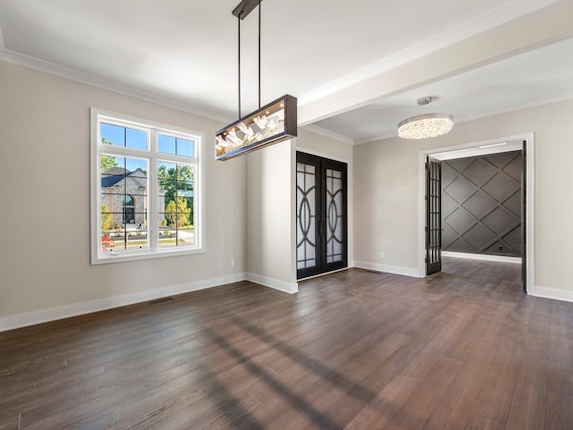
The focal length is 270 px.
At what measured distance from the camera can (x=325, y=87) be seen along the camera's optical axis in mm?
3648

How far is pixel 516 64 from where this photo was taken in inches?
122

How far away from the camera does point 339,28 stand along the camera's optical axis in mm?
2525

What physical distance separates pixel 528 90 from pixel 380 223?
10.6 ft

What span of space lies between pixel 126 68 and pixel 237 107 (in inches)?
63.1

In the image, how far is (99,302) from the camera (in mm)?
3471

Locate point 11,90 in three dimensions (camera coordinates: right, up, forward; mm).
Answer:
(-3043, 1382, 2920)

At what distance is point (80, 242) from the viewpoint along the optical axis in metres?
3.34

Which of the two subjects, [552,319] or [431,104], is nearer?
[552,319]

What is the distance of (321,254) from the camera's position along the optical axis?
5630mm

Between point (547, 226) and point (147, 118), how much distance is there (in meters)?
6.33

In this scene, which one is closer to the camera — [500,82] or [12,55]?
[12,55]

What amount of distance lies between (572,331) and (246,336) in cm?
352

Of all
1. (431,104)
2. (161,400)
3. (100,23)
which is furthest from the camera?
(431,104)

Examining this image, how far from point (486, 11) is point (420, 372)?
307 cm

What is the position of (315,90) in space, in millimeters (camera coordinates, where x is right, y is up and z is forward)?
(411, 1772, 3772)

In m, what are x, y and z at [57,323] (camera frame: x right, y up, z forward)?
(-2.65, -1.26, 3.06)

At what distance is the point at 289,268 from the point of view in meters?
4.38

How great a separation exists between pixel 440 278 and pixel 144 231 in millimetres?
5477

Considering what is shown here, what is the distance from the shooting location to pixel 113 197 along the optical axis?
373 cm

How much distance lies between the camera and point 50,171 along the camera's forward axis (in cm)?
316

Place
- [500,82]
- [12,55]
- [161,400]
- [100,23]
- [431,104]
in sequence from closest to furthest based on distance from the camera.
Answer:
[161,400] < [100,23] < [12,55] < [500,82] < [431,104]

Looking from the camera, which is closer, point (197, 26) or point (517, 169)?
point (197, 26)
